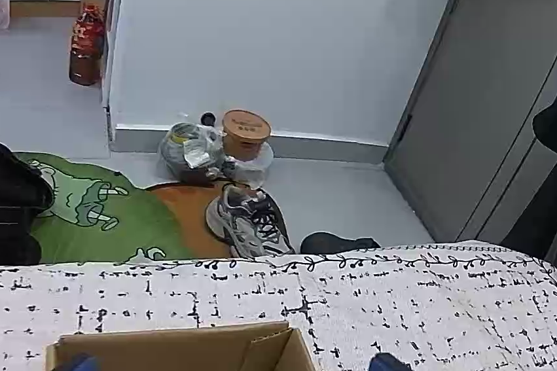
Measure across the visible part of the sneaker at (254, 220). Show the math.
Actual size ≈ 16.7 cm
Edges: (213, 234), (280, 212)
Size in pixels = √((280 - 213)² + (234 - 212)²) = 71 px
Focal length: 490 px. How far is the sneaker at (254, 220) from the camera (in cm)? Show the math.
Distance from the camera = focal length · actual size / size in pixels = 490 · 16.7 / 71 = 115.3 cm
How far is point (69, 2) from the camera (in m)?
2.066
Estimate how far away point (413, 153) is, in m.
1.500
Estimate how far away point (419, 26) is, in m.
1.308
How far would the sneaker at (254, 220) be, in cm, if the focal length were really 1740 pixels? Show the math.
Distance from the camera = focal length · actual size / size in pixels = 1740 · 16.7 / 71 = 409.3 cm
